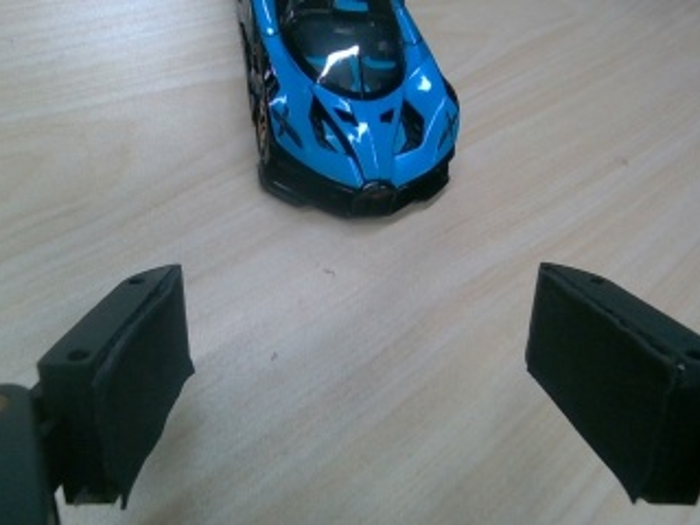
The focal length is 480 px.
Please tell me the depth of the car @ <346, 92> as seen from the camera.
6.0 inches

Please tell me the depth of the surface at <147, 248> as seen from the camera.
5.2 inches

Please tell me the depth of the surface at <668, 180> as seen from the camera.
8.5 inches

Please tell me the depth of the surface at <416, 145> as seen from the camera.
6.1 inches

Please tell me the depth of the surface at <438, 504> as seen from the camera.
4.8 inches

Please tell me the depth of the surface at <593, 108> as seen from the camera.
9.0 inches

